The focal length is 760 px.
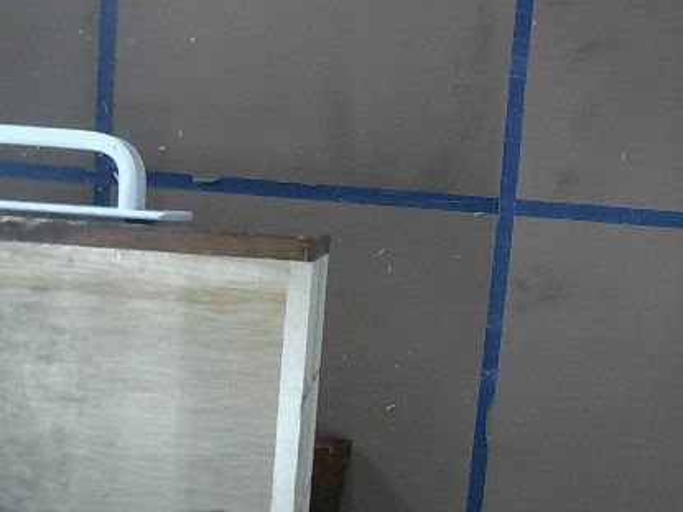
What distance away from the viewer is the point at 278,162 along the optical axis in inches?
18.25

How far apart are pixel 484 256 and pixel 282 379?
0.20 m

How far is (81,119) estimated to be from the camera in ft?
1.54

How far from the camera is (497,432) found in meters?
0.47

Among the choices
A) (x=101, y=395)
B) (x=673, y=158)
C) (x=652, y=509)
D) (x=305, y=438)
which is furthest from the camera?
(x=652, y=509)

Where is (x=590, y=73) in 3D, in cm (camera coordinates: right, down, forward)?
(14.6, -10.8, 44.0)

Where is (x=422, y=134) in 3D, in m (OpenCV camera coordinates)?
(0.048, -0.073, 0.454)

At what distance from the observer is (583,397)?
46.7 centimetres

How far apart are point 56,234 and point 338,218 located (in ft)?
0.67

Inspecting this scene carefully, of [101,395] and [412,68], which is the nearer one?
[101,395]

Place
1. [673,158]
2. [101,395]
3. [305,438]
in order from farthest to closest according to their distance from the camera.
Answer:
[673,158], [101,395], [305,438]

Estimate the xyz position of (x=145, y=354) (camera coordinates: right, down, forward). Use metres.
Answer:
(-0.088, 0.045, 0.355)

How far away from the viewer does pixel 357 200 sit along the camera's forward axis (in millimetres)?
463

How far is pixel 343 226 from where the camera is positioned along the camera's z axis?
46.5 cm

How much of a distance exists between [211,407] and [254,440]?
0.03 metres

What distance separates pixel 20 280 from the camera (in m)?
0.36

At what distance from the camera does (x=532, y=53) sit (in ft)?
1.45

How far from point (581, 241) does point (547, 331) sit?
5.9 cm

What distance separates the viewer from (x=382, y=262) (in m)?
0.47

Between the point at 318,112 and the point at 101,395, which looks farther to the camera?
the point at 318,112

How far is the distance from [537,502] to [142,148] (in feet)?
1.08

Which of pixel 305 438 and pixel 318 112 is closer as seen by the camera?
pixel 305 438

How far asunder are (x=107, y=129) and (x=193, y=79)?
0.198 ft
